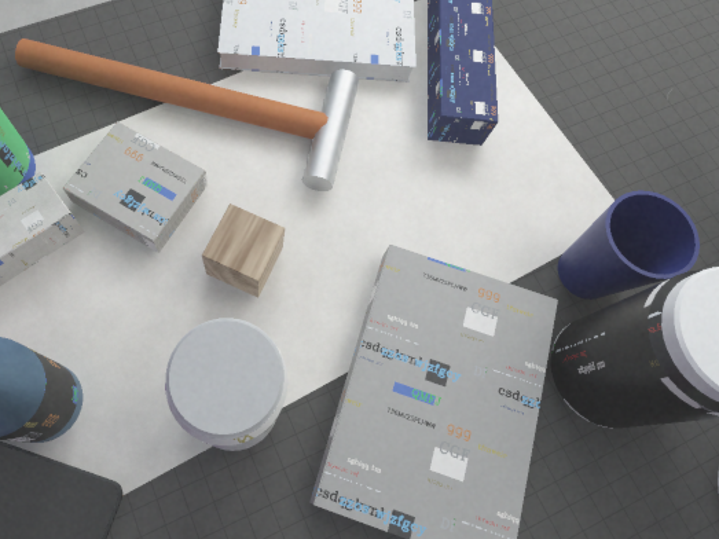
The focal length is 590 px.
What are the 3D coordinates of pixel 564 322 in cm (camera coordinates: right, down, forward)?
(16.5, 4.2, 51.0)

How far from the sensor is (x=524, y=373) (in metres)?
0.46

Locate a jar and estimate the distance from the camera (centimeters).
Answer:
(686, 352), 35.3 centimeters

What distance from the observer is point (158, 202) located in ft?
1.48

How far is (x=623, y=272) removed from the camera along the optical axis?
44.1cm

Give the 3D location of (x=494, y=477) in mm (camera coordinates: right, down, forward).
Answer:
(91, 143, 431)

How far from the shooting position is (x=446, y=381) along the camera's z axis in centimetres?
44.6

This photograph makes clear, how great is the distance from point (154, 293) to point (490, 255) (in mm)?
281

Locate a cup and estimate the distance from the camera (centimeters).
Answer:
(639, 238), 49.0 centimeters

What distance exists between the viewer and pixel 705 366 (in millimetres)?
351

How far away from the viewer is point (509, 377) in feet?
1.49

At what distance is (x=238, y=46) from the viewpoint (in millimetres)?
514

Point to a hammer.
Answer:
(215, 101)

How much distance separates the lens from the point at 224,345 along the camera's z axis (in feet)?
1.00

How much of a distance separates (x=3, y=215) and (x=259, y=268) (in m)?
0.20

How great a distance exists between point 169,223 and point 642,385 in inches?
13.62
